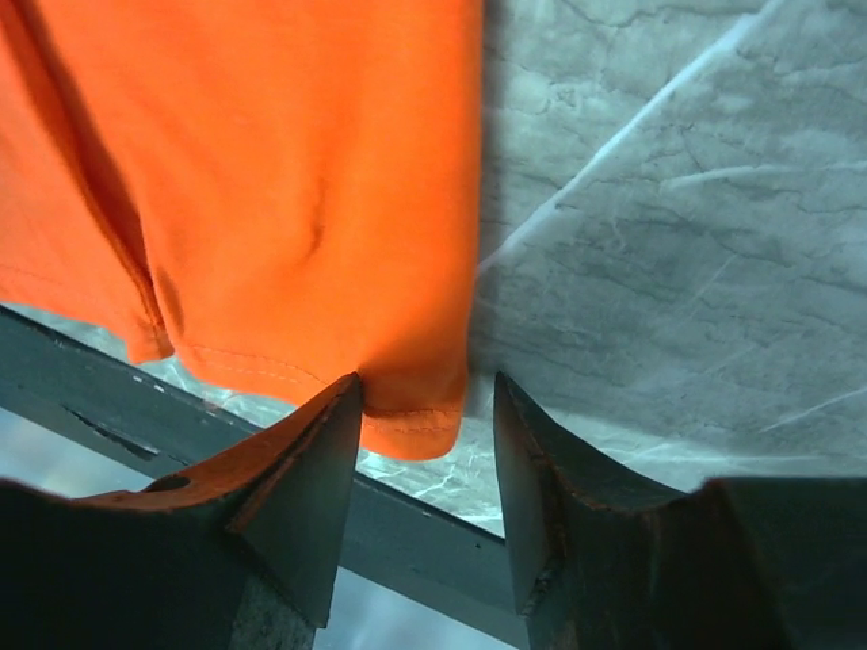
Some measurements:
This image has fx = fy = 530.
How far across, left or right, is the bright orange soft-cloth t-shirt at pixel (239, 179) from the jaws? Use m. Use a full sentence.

The lateral offset of the bright orange soft-cloth t-shirt at pixel (239, 179) from the gripper fingertips is 0.044 m left.

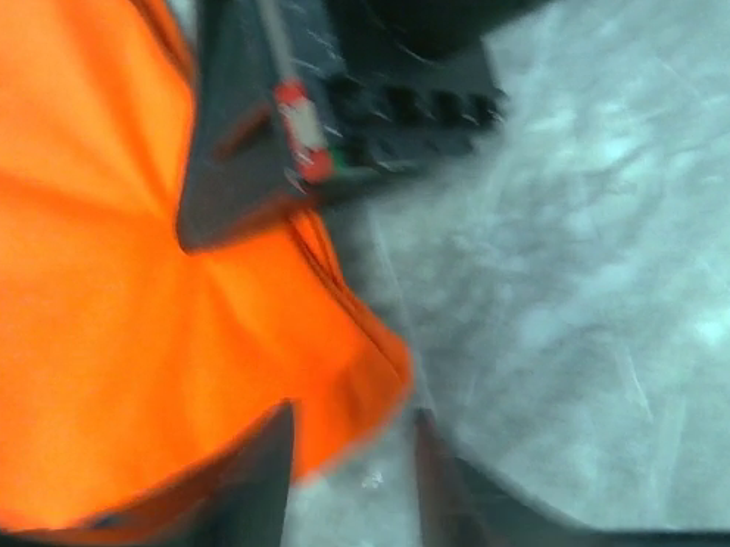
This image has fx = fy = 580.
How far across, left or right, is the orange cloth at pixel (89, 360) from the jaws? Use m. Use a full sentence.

The lateral offset of the orange cloth at pixel (89, 360) from the gripper fingertips is 0.091 m left.

